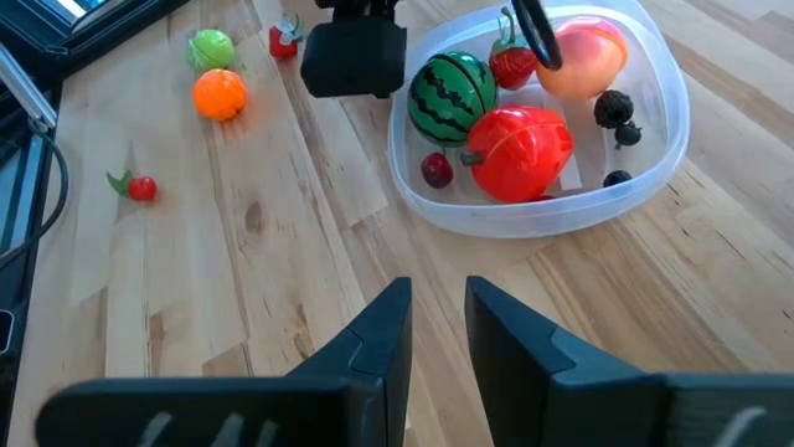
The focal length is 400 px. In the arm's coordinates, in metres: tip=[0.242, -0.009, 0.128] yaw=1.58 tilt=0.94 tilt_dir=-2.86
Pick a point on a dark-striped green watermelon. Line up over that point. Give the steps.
Dark-striped green watermelon: pixel (453, 93)
Going straight down, the gripper lands at: (509, 380)
Error right in the image ≈ -0.007 m
Error up in the image ≈ 0.176 m
Image right, in the arm's axes = (cos(yaw), sin(yaw)) = (cos(1.58), sin(1.58)) = (-0.009, 1.000)
Image up, in the arm's axes = (-sin(yaw), cos(yaw)) = (-1.000, -0.009)
Move = error right × image right + error up × image up = -0.007 × (-0.009, 1.000) + 0.176 × (-1.000, -0.009) = (-0.176, -0.009) m
New position = tip + move = (0.242, -0.009) + (-0.176, -0.009) = (0.066, -0.018) m
Length of the move = √((-0.176)² + (-0.009)²) = 0.176 m
Lined up before the move (within 0.02 m)? 0.176 ≥ 0.02, so no
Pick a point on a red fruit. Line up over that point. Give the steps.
Red fruit: pixel (437, 168)
Going straight down, the gripper lands at: (509, 380)
Error right in the image ≈ -0.030 m
Error up in the image ≈ 0.141 m
Image right, in the arm's axes = (cos(yaw), sin(yaw)) = (cos(1.58), sin(1.58)) = (-0.009, 1.000)
Image up, in the arm's axes = (-sin(yaw), cos(yaw)) = (-1.000, -0.009)
Move = error right × image right + error up × image up = -0.030 × (-0.009, 1.000) + 0.141 × (-1.000, -0.009) = (-0.141, -0.031) m
New position = tip + move = (0.242, -0.009) + (-0.141, -0.031) = (0.101, -0.040) m
Length of the move = √((-0.141)² + (-0.031)²) = 0.144 m
Lined up before the move (within 0.02 m)? 0.144 ≥ 0.02, so no
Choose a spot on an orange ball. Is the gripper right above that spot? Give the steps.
Orange ball: pixel (218, 88)
Going straight down, the gripper lands at: (509, 380)
Error right in the image ≈ -0.251 m
Error up in the image ≈ 0.293 m
Image right, in the arm's axes = (cos(yaw), sin(yaw)) = (cos(1.58), sin(1.58)) = (-0.009, 1.000)
Image up, in the arm's axes = (-sin(yaw), cos(yaw)) = (-1.000, -0.009)
Move = error right × image right + error up × image up = -0.251 × (-0.009, 1.000) + 0.293 × (-1.000, -0.009) = (-0.291, -0.254) m
New position = tip + move = (0.242, -0.009) + (-0.291, -0.254) = (-0.049, -0.263) m
Length of the move = √((-0.291)² + (-0.254)²) = 0.386 m
Lined up (within 0.02 m)? 0.386 ≥ 0.02, so no
